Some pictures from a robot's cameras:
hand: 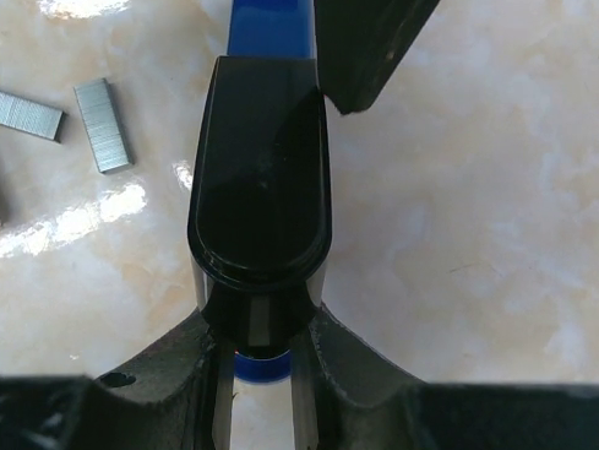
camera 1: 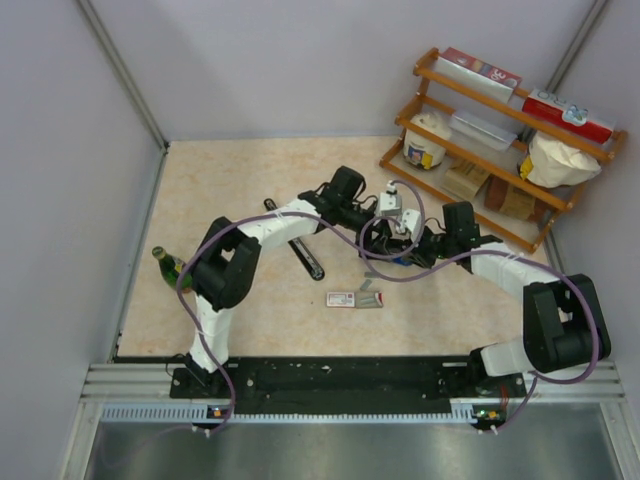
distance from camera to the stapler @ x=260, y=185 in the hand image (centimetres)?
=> 9.3
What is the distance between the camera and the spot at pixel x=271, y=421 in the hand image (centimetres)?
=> 19.7
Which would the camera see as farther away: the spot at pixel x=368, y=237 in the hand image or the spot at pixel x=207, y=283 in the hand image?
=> spot at pixel x=368, y=237 in the hand image
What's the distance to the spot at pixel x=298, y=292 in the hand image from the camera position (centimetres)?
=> 8.9
